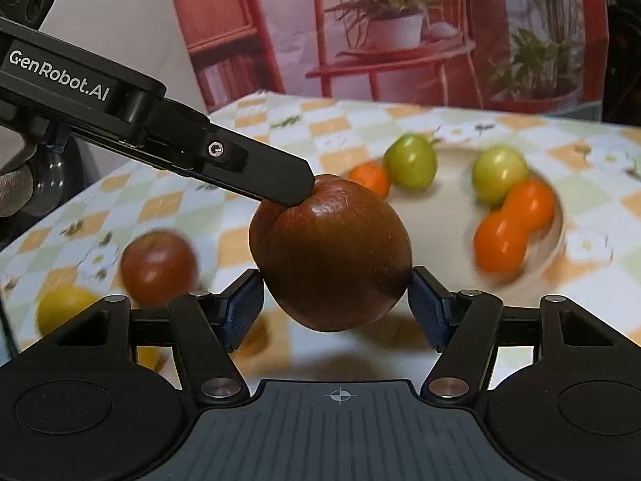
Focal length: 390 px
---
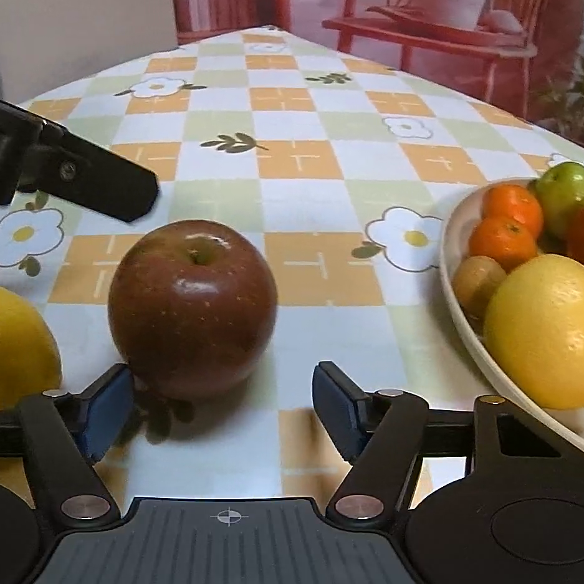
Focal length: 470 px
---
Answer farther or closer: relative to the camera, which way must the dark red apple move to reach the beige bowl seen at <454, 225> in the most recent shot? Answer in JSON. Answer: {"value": "farther"}
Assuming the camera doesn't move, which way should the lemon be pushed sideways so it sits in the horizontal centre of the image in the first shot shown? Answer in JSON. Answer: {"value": "right"}
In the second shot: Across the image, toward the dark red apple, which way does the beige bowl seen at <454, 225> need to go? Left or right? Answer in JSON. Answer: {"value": "left"}
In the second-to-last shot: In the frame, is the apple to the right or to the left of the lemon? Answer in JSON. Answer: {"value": "right"}
